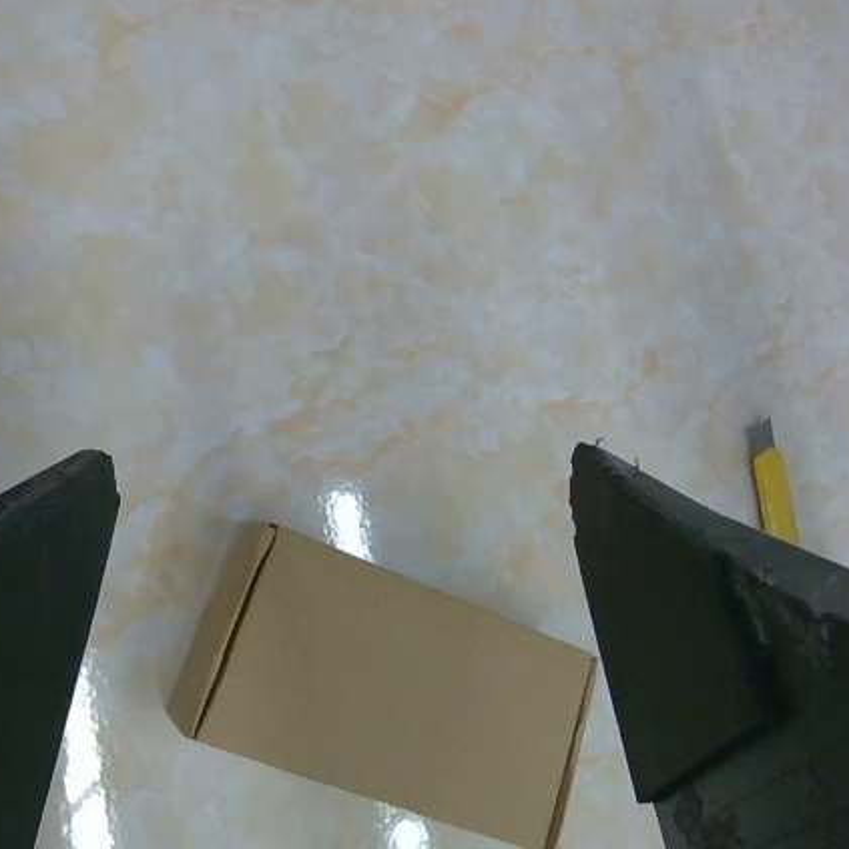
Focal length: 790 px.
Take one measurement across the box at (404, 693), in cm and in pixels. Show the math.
Real size: about 18.5 cm
Edge pixels: (201, 620), (577, 757)
Apparent size = sqrt((577 - 201)^2 + (757 - 620)^2) = 400 px
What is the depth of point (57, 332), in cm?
36.9
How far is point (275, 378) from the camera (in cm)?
40.4
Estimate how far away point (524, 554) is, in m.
0.435
